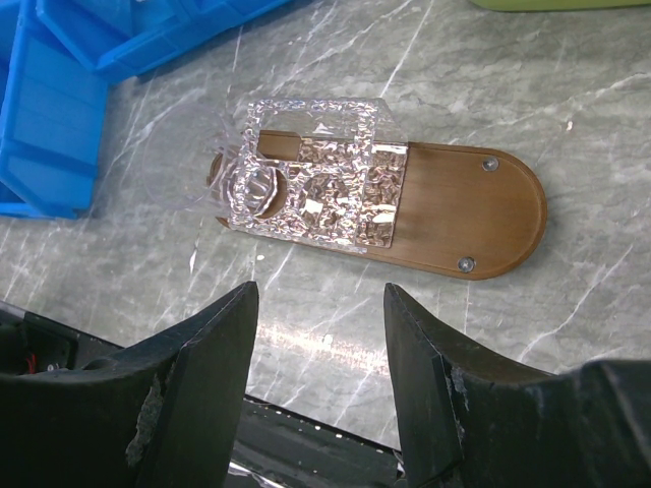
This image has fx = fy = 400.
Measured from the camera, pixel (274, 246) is 15.6 inches away.
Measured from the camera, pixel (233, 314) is 4.5 inches away.
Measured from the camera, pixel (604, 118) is 11.7 inches away.
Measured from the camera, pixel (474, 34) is 13.5 inches away.
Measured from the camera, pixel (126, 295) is 18.5 inches away.
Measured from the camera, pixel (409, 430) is 3.8 inches away.
